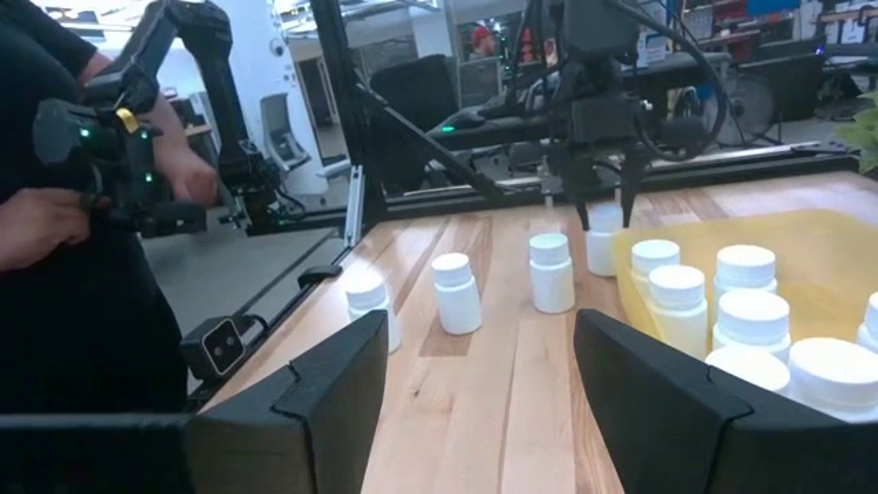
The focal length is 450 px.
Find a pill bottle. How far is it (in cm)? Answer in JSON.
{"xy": [678, 303], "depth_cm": 31.1}
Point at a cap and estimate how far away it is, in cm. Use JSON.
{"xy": [755, 310], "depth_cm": 26.4}
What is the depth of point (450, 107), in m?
1.74
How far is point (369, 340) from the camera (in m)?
0.09
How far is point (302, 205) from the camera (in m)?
0.93
